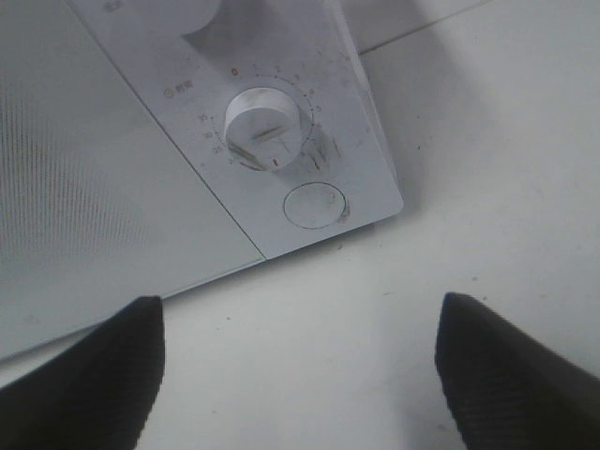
sideways + vertical offset from gripper axis to the microwave located at (188, 141)
Reply in plain English.
Slide 53 millimetres left and 19 millimetres up.
Is the target, the round button located at (315, 205), left or right of where the fingers are? Reply in plain English.
Right for the round button located at (315, 205).
Along the line the hand is pointing, how far ahead of the fingertips does the microwave located at (188, 141) lie? Reply in plain English.
130 millimetres in the pointing direction.
How far does the round button located at (315, 205) lie from the point of view of this shot? Reply in plain English.
266 millimetres or so.
